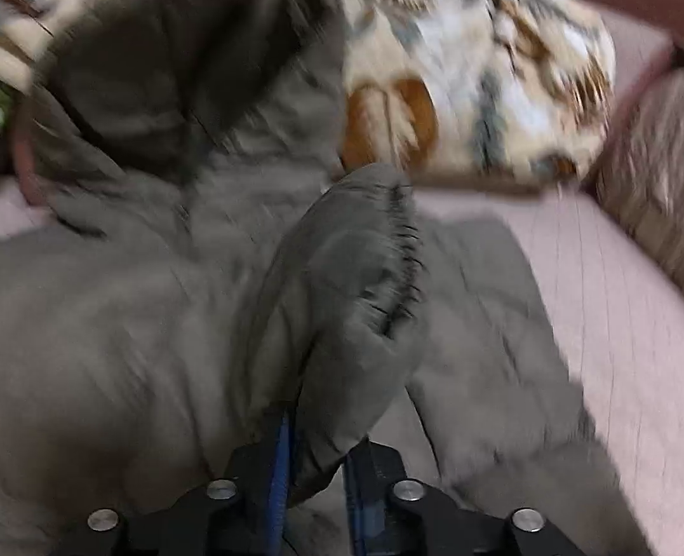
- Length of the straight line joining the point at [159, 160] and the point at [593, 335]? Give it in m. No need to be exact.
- About 0.43 metres.
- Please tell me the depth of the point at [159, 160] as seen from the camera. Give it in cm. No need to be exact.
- Depth: 31 centimetres.
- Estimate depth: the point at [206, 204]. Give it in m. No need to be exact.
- It's about 0.30 metres away.
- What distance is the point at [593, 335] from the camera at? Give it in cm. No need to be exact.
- It's roughly 31 centimetres from the lens.
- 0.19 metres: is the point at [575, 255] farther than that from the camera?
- yes
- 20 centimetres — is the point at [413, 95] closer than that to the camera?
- no
